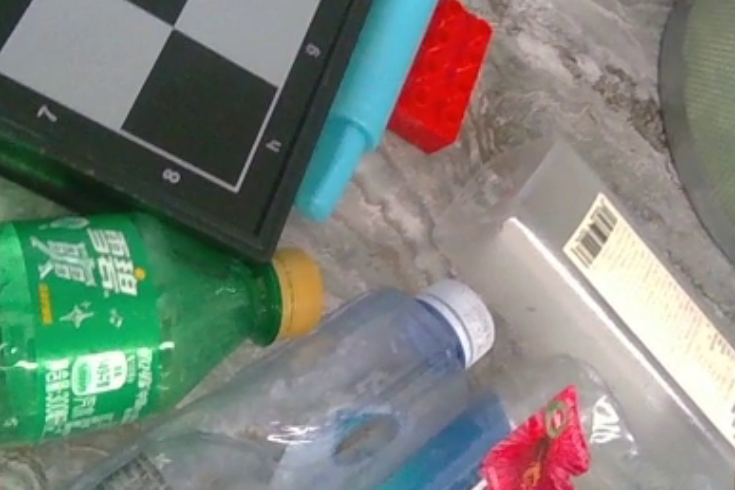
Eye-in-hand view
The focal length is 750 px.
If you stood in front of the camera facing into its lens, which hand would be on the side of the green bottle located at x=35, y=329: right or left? Right.
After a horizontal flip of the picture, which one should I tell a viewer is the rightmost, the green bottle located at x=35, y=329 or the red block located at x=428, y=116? The green bottle.
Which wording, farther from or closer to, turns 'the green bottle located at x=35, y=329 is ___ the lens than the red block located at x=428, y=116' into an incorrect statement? Farther from.
